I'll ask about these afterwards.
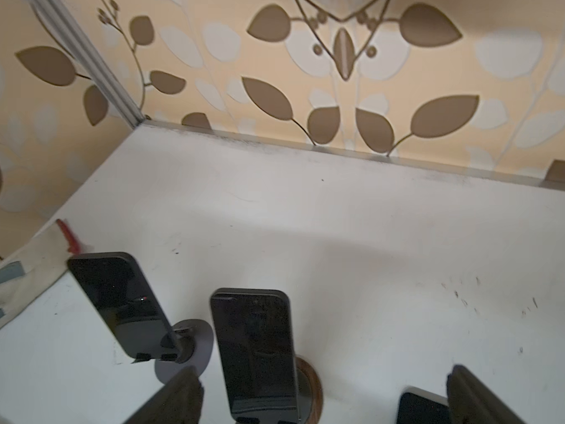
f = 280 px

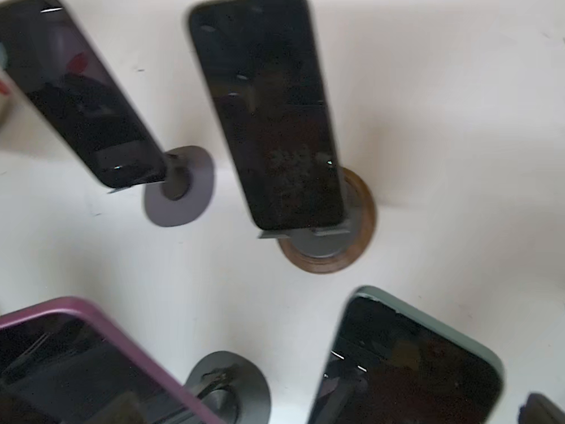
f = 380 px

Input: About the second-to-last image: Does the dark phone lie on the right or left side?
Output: left
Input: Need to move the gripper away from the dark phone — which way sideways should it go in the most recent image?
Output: left
